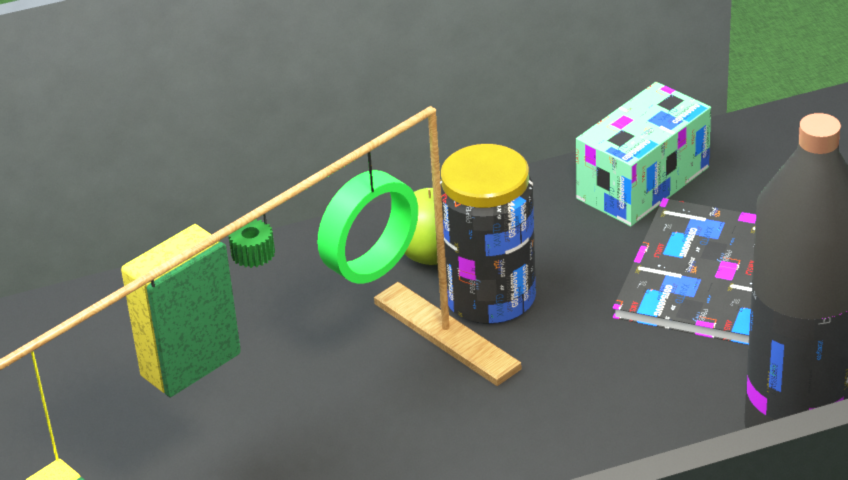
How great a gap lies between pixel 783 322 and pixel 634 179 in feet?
1.115

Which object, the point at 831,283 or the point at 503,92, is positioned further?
the point at 503,92

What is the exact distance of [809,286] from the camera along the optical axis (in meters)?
1.618

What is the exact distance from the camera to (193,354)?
5.403 ft

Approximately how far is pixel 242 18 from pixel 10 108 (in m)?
0.264

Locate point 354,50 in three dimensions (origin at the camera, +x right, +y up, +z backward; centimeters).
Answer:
(-7.7, 21.0, -232.1)

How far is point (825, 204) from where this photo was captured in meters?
1.584

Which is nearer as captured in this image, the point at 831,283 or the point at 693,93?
the point at 831,283

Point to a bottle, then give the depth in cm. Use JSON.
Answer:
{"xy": [800, 281], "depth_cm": 161.7}

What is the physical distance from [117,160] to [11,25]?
21.5cm

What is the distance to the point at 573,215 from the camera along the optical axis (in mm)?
2005

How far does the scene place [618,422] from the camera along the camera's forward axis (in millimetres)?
1782

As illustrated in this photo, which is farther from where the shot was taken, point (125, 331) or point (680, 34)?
point (680, 34)

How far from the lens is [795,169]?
1.589 m

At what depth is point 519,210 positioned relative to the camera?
1.815m

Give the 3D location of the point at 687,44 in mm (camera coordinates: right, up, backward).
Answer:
(312, 231, -2474)

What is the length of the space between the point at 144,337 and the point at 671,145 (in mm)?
596

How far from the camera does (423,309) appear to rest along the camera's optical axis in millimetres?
1892

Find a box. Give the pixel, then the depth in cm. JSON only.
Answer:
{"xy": [643, 153], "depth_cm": 195.3}
